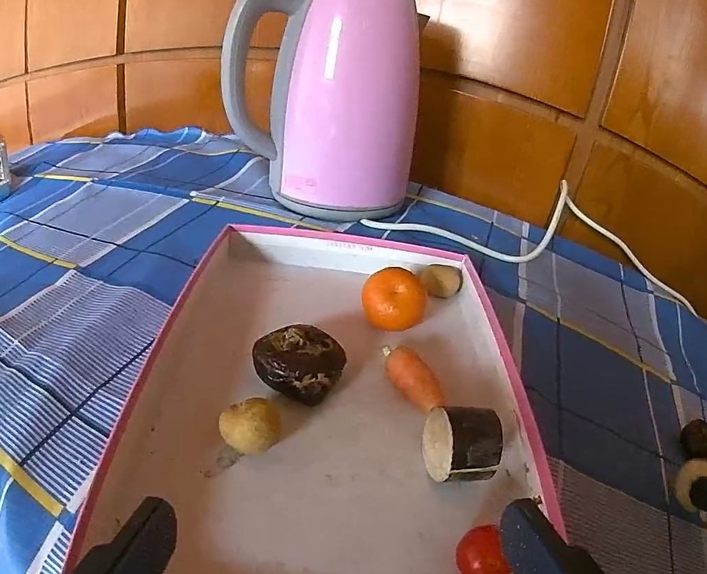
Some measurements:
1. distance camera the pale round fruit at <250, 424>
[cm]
17.1 cm
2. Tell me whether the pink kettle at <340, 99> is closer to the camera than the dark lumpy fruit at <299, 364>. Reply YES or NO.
NO
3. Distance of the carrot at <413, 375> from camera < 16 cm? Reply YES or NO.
NO
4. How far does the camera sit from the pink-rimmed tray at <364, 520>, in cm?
16.1 cm
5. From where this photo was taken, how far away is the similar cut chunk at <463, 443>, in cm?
16.6 cm
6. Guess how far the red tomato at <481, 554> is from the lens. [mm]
133 mm
